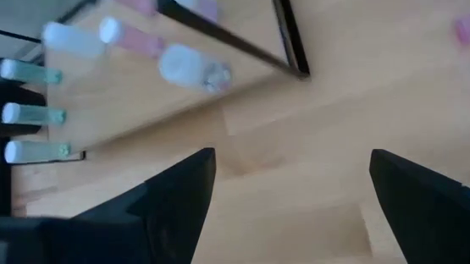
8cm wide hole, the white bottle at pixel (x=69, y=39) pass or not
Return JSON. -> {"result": true}
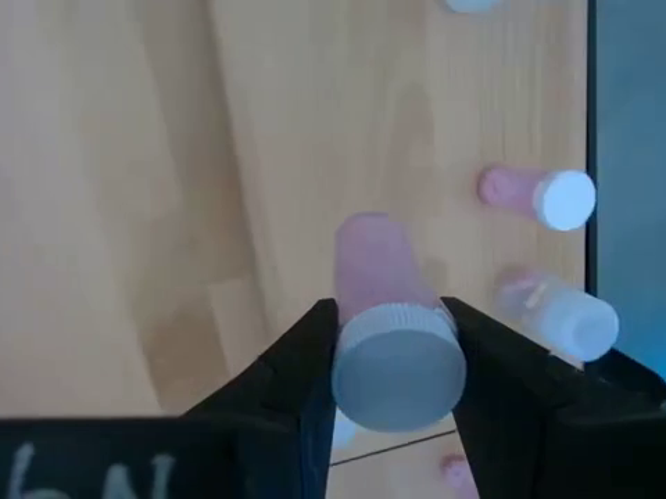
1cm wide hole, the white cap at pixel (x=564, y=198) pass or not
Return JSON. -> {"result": false}
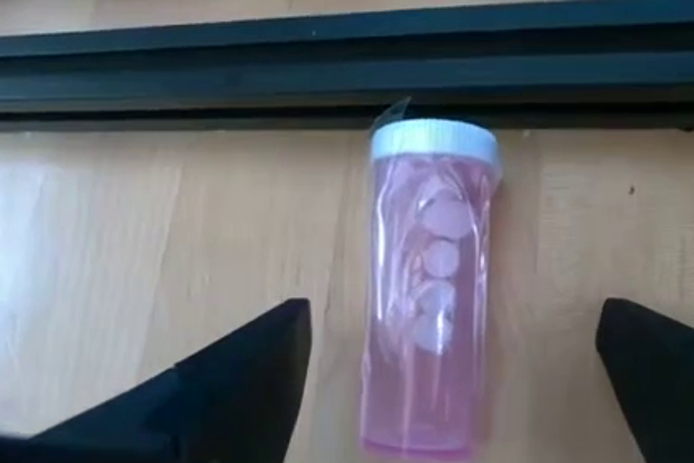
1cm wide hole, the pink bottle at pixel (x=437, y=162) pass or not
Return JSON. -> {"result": false}
